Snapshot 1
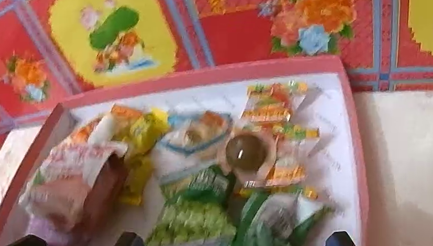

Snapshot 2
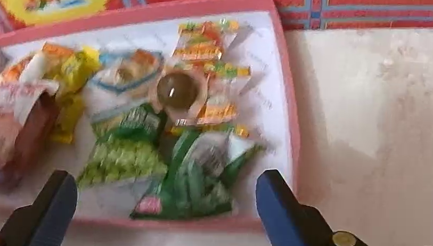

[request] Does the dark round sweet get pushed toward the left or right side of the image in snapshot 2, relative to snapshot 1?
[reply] left
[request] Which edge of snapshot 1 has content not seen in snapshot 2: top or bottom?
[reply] top
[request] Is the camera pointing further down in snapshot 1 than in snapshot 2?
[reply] no
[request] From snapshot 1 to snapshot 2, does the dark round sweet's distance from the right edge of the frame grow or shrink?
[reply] grow
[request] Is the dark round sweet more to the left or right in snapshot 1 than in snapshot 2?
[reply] right
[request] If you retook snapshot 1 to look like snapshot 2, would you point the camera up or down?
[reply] down
